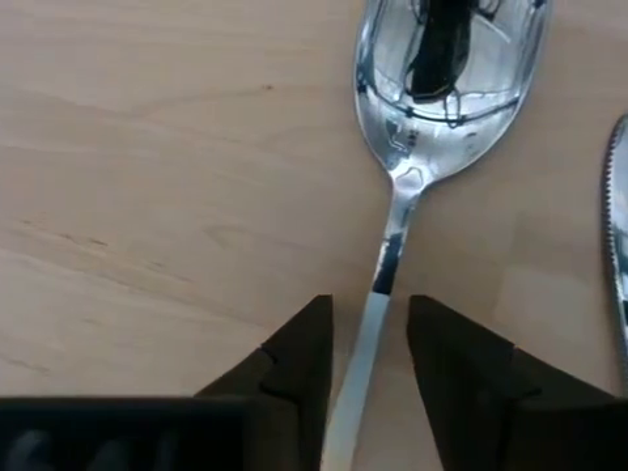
**What's the distance to pixel (564, 34) from the camera position?**
11.3 centimetres

**please estimate depth for pixel (346, 381)**
11.4 centimetres

**How far into the scene is pixel (25, 162), counting from the camera?**
13.7 centimetres

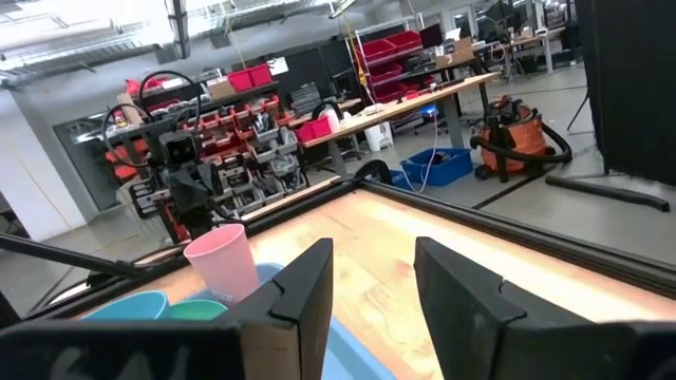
**What's the distance to pixel (386, 57) from the camera position?**
374.2 centimetres

**please estimate depth for pixel (364, 128)**
242.3 centimetres

**How far into the scene is pixel (219, 152), counting from the camera?**
232.3 centimetres

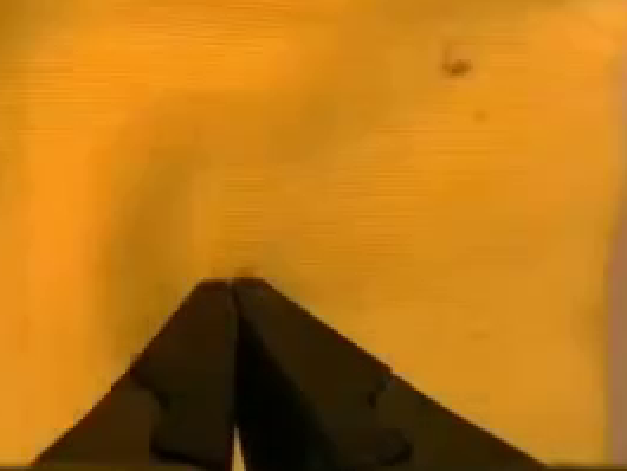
**What's the distance to pixel (448, 57) from the camera position?**
13.1 centimetres

**please estimate depth for pixel (140, 41)**
11.7 centimetres

**How far into the scene is pixel (597, 294), counting from the camera?**
14.8 centimetres

